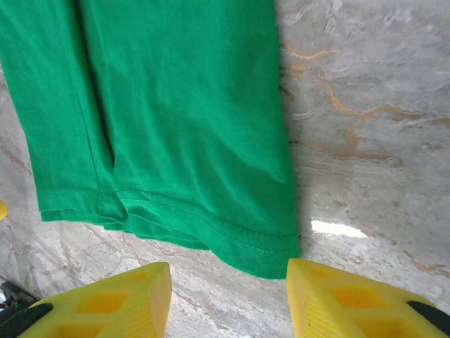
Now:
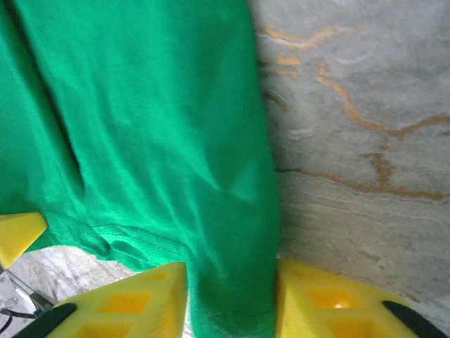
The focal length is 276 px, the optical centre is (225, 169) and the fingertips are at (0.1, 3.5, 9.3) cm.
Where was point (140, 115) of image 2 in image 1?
[181, 97]
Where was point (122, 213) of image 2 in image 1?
[148, 178]
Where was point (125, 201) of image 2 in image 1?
[152, 168]
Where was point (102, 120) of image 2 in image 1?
[147, 99]
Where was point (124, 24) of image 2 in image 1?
[184, 30]
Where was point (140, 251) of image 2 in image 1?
[156, 214]
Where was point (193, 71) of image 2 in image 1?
[237, 64]
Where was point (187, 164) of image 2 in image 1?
[215, 137]
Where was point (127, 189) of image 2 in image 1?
[156, 158]
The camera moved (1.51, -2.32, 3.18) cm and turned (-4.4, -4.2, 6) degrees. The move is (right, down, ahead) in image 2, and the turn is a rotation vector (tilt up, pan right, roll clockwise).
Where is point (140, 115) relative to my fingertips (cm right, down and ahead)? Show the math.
In image 1: (181, 97)
Lens distortion: small
Without the rotation = (181, 97) rotated by (4.4, 4.2, -6) degrees = (192, 79)
Disparity in x = 192 - 140 = 52 px
Pixels from centre = 192 - 225 = -33 px
Depth = (focal length * move right - pixels from centre * move ahead) / disparity = (276 * 1.51 - (-33) * 3.18) / 52 = (416.76 - (-104.94)) / 52 = 521.7 / 52 = 10.0 cm
Right of the camera = (x - centre x) * depth / focal length = (140 - 225) * 10.0 / 276 = -3.1 cm
Down from the camera = (y - centre y) * depth / focal length = (115 - 169) * 10.0 / 276 = -2.0 cm
From the fingertips = (right, down, depth) - fingertips = (-3.1, -2.0, 10.0) - (0.1, 3.5, 9.3) = (-3.2, -5.5, 0.7) cm
If I closed now, would that point be between the fingertips? no
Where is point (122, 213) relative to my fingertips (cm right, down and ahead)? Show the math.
In image 1: (148, 178)
Lens distortion: small
Without the rotation = (148, 178) rotated by (4.4, 4.2, -6) degrees = (170, 164)
Disparity in y = 164 - 213 = -49 px
Pixels from centre = 164 - 169 = -5 px
Depth = (focal length * move down - pixels from centre * move ahead) / disparity = (276 * (-2.32) - (-5) * 3.18) / (-49) = (-640.32 - (-15.9)) / (-49) = -624.42 / (-49) = 12.7 cm
Right of the camera = (x - centre x) * depth / focal length = (122 - 225) * 12.7 / 276 = -4.7 cm
Down from the camera = (y - centre y) * depth / focal length = (213 - 169) * 12.7 / 276 = 2.0 cm
From the fingertips = (right, down, depth) - fingertips = (-4.7, 2.0, 12.7) - (0.1, 3.5, 9.3) = (-4.8, -1.5, 3.4) cm
If I closed now, would that point be between the fingertips? no
